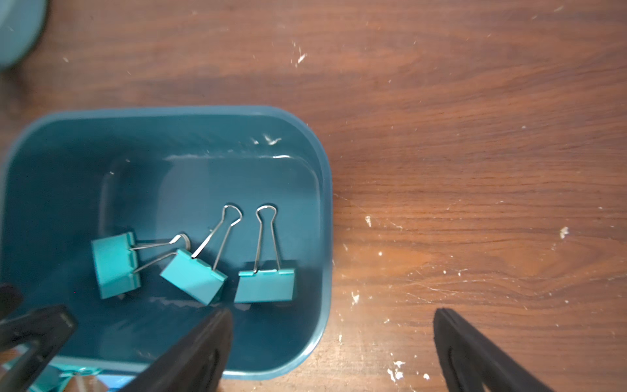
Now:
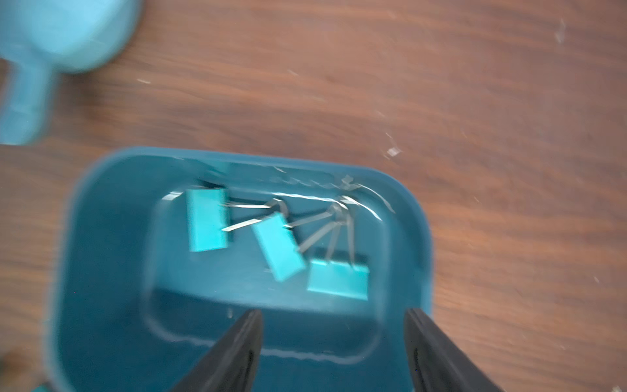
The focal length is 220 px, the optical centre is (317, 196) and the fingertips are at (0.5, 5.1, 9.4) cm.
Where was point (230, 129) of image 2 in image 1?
[148, 81]
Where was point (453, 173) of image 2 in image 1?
[362, 62]
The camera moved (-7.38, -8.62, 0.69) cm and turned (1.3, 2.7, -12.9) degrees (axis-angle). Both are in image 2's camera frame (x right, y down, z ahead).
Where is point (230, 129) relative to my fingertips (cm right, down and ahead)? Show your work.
Match in image 1: (148, 81)
Lens distortion: small
Without the rotation = (148, 81) rotated by (-1.3, -2.7, 12.9) degrees = (164, 47)
Parallax in y = 47 − 129 = -82 px
Pixels from centre = 47 − 196 = -149 px
Depth = (focal length × move down − pixels from centre × move ahead) / parallax = (220 × (-8.62) − (-149) × 0.69) / (-82) = (-1896.4 − (-102.81)) / (-82) = -1793.59 / (-82) = 21.9 cm
Right of the camera ≈ -8.8 cm
Down from the camera ≈ -6.3 cm
From the fingertips = (right, down, depth) − fingertips = (-8.8, -6.3, 21.9) − (0.5, 5.1, 9.4) = (-9.3, -11.4, 12.5) cm
Between the fingers? no
